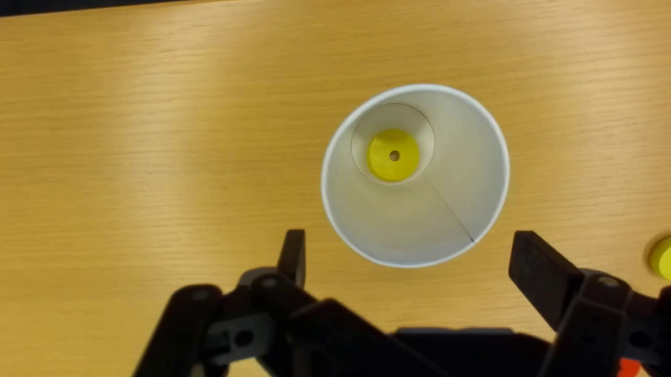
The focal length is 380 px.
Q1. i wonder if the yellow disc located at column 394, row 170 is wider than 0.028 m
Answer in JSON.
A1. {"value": true}

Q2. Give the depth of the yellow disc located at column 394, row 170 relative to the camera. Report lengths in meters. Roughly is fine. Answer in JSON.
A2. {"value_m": 0.28}

